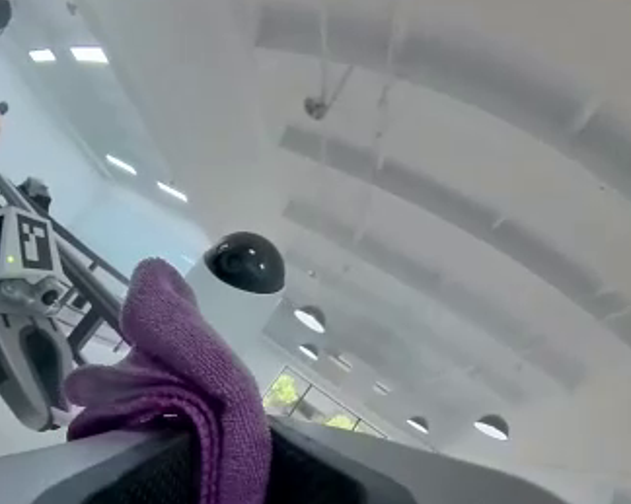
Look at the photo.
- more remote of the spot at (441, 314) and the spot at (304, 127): spot at (441, 314)
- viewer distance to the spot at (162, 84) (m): 2.37
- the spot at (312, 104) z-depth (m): 2.30
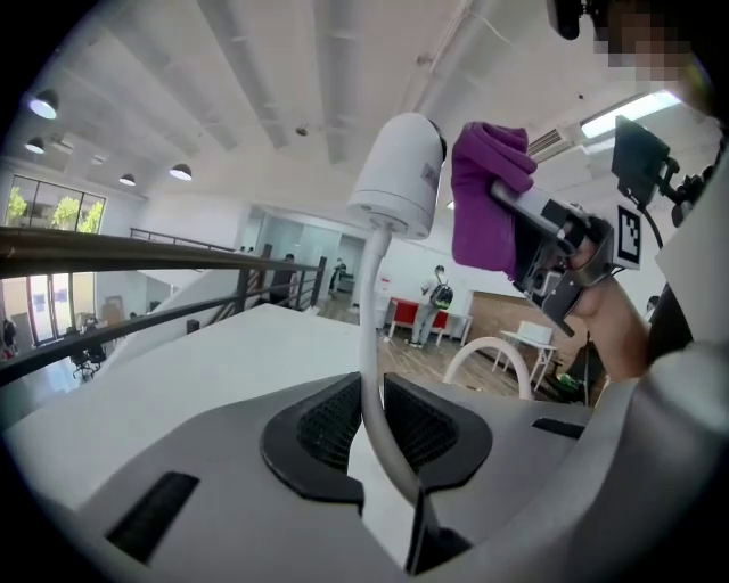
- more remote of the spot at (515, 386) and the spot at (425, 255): spot at (425, 255)
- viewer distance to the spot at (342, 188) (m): 3.91
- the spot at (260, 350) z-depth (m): 0.49
